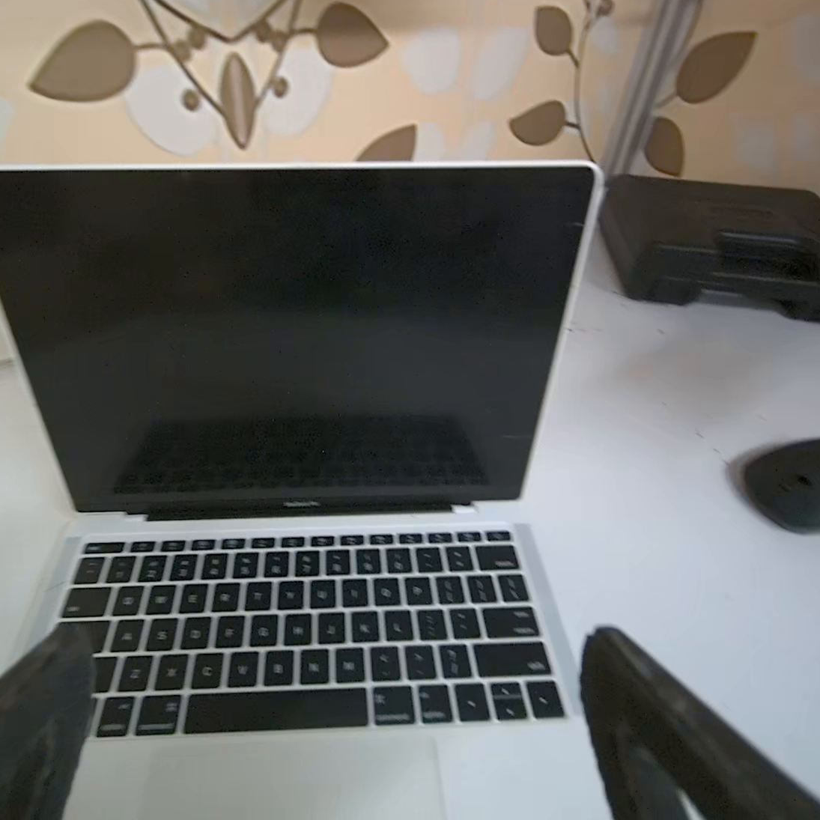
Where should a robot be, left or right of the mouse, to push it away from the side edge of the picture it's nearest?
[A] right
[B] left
[A] right

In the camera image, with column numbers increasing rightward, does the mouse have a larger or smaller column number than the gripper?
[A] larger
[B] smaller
[A] larger

